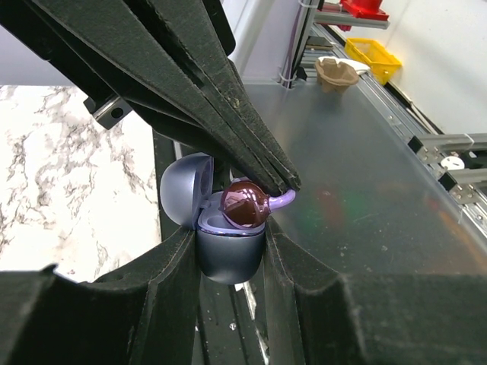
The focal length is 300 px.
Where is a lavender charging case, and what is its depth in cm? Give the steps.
Position in the image: (230, 251)
Endpoints: (178, 159), (251, 277)
Size in pixels = √((251 - 178)² + (277 - 159)²) = 139 px
True size ≈ 5.4 cm
Depth = focal length · true size / size in pixels = 300 · 5.4 / 139 = 11.7 cm
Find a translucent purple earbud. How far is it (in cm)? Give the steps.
Position in the image: (247, 205)
Endpoints: (251, 227), (260, 189)
Size in pixels = √((260 - 251)² + (227 - 189)²) = 39 px
True size ≈ 1.4 cm
Depth = focal length · true size / size in pixels = 300 · 1.4 / 39 = 10.8 cm
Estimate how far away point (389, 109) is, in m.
0.753
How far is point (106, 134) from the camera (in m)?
0.522
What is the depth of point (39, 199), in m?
0.414
